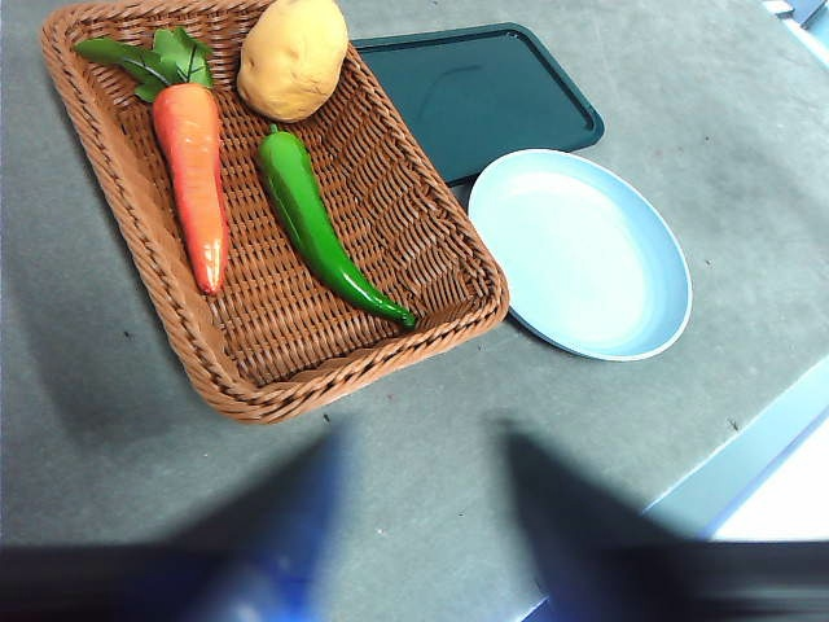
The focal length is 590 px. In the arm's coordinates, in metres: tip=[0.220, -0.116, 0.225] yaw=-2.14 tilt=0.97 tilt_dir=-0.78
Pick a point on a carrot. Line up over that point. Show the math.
Carrot: pixel (185, 113)
Where the gripper would land: (301, 585)
Offset right in the image ≈ -0.108 m
Offset up in the image ≈ 0.254 m
Image right, in the arm's axes = (cos(yaw), sin(yaw)) = (cos(-2.14), sin(-2.14)) = (-0.539, -0.842)
Image up, in the arm's axes = (-sin(yaw), cos(yaw)) = (0.842, -0.539)
Move = offset right × image right + offset up × image up = -0.108 × (-0.539, -0.842) + 0.254 × (0.842, -0.539) = (0.272, -0.046) m
New position = tip + move = (0.220, -0.116) + (0.272, -0.046) = (0.492, -0.162) m
Length of the move = √(0.272² + (-0.046)²) = 0.276 m
Lined up before moving (within 0.02 m)? 0.276 ≥ 0.02, so no
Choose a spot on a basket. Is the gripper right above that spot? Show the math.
Basket: pixel (272, 349)
Where the gripper would land: (301, 585)
Offset right in the image ≈ -0.034 m
Offset up in the image ≈ 0.124 m
Image right, in the arm's axes = (cos(yaw), sin(yaw)) = (cos(-2.14), sin(-2.14)) = (-0.539, -0.842)
Image up, in the arm's axes = (-sin(yaw), cos(yaw)) = (0.842, -0.539)
Move = offset right × image right + offset up × image up = -0.034 × (-0.539, -0.842) + 0.124 × (0.842, -0.539) = (0.123, -0.038) m
New position = tip + move = (0.220, -0.116) + (0.123, -0.038) = (0.343, -0.154) m
Length of the move = √(0.123² + (-0.038)²) = 0.129 m
Lined up (within 0.02 m)? 0.129 ≥ 0.02, so no
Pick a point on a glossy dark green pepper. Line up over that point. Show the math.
Glossy dark green pepper: pixel (283, 154)
Where the gripper would land: (301, 585)
Offset right in the image ≈ -0.048 m
Offset up in the image ≈ 0.245 m
Image right, in the arm's axes = (cos(yaw), sin(yaw)) = (cos(-2.14), sin(-2.14)) = (-0.539, -0.842)
Image up, in the arm's axes = (-sin(yaw), cos(yaw)) = (0.842, -0.539)
Move = offset right × image right + offset up × image up = -0.048 × (-0.539, -0.842) + 0.245 × (0.842, -0.539) = (0.232, -0.092) m
New position = tip + move = (0.220, -0.116) + (0.232, -0.092) = (0.452, -0.208) m
Length of the move = √(0.232² + (-0.092)²) = 0.250 m
Lined up before moving (within 0.02 m)? 0.250 ≥ 0.02, so no
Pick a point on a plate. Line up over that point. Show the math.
Plate: pixel (591, 259)
Where the gripper would land: (301, 585)
Offset right in the image ≈ 0.211 m
Offset up in the image ≈ 0.257 m
Image right, in the arm's axes = (cos(yaw), sin(yaw)) = (cos(-2.14), sin(-2.14)) = (-0.539, -0.842)
Image up, in the arm's axes = (-sin(yaw), cos(yaw)) = (0.842, -0.539)
Move = offset right × image right + offset up × image up = 0.211 × (-0.539, -0.842) + 0.257 × (0.842, -0.539) = (0.103, -0.316) m
New position = tip + move = (0.220, -0.116) + (0.103, -0.316) = (0.323, -0.432) m
Length of the move = √(0.103² + (-0.316)²) = 0.332 m
Lined up before moving (within 0.02 m)? 0.332 ≥ 0.02, so no
